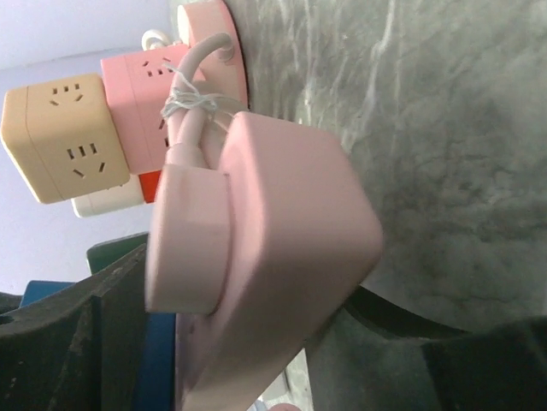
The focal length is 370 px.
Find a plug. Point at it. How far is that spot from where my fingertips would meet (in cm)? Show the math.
Where the fingertips would meet: at (225, 250), depth ≈ 14.9 cm
Plug: at (58, 133), depth ≈ 20.3 cm
Ahead = object depth − fingertip depth = 20.3 − 14.9 = 5.4 cm
Right of the fingertips ≈ -9.4 cm
Down from the fingertips ≈ -5.8 cm
Straight-line distance = √(ahead² + right² + down²) = √(5.4² + (-9.4)² + (-5.8)²) = 12.3 cm
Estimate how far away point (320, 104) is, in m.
0.144
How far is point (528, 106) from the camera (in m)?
0.064
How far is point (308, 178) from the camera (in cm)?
7.7
